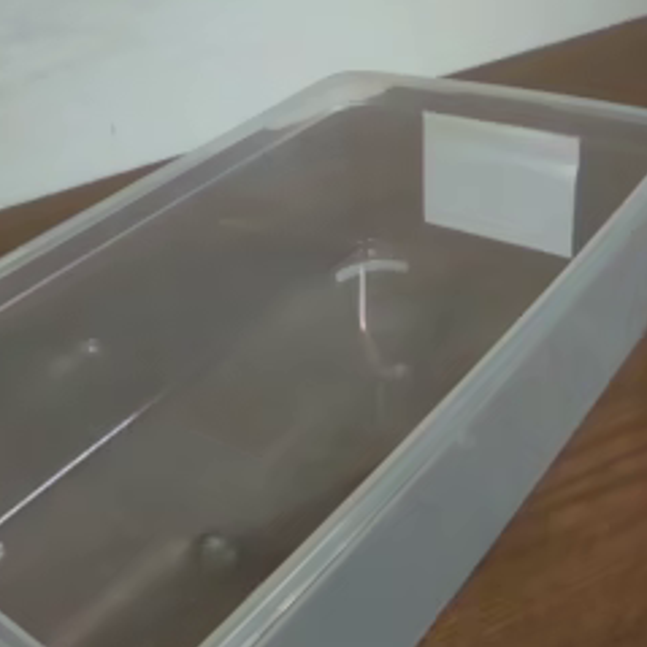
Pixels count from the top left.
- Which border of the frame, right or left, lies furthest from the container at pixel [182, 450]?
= right
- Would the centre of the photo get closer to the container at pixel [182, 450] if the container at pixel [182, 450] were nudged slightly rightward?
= yes
